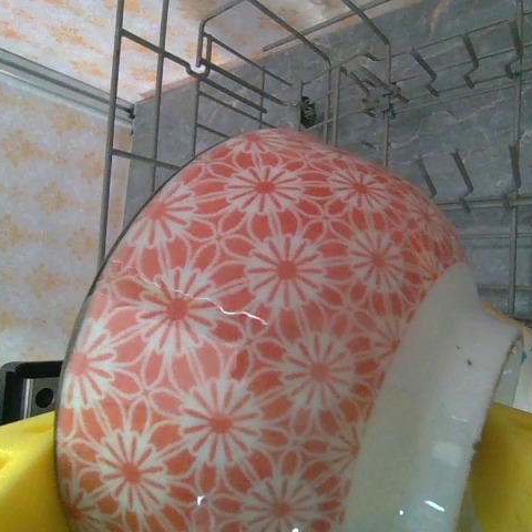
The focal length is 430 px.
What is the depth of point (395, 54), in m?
0.436
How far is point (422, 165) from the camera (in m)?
0.403
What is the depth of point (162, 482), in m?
0.064
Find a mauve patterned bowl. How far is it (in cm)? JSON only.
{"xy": [286, 355], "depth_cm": 6.5}
